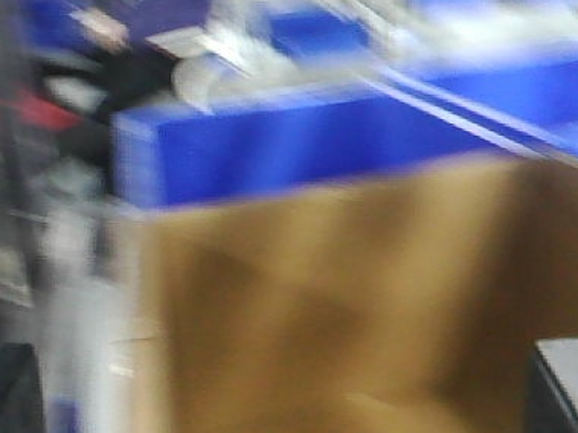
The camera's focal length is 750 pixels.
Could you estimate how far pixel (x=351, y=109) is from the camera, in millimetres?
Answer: approx. 929 millimetres
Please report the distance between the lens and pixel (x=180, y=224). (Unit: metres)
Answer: approx. 0.539 metres
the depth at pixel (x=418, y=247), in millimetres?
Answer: approx. 591 millimetres
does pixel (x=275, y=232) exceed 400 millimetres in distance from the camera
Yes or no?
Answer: yes
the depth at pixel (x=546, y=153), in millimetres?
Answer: approx. 597 millimetres
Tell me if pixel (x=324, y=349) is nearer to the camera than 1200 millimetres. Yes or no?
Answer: yes
